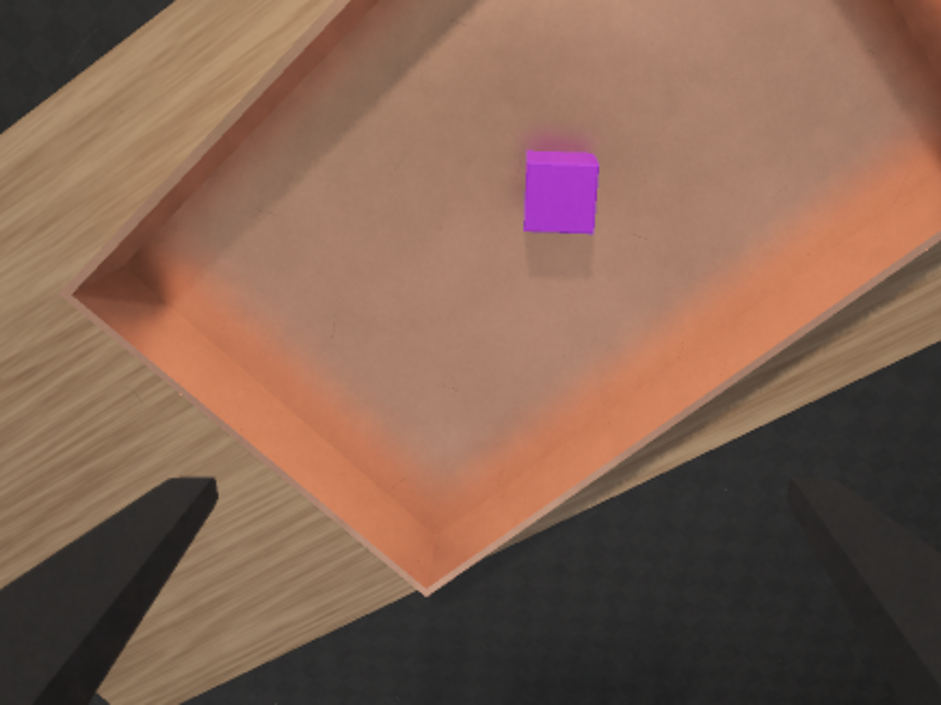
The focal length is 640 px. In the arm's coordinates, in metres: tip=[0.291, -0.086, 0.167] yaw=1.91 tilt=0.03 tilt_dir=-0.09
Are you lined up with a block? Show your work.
Block: at (561, 191)
Where the gripper would land: (518, 200)
Offset right in the image ≈ 0.015 m
Offset up in the image ≈ 0.010 m
Image right, in the arm's axes = (cos(yaw), sin(yaw)) = (cos(1.91), sin(1.91)) = (-0.333, 0.943)
Image up, in the arm's axes = (-sin(yaw), cos(yaw)) = (-0.943, -0.333)
Move = offset right * image right + offset up * image up = 0.015 * (-0.333, 0.943) + 0.010 * (-0.943, -0.333) = (-0.014, 0.011) m
Goal = tip + move = (0.291, -0.086) + (-0.014, 0.011) = (0.277, -0.075) m
Distance to move = sqrt((-0.014)^2 + 0.011^2) = 0.018 m
Lined up (within 0.02 m)? 0.018 < 0.02, so yes
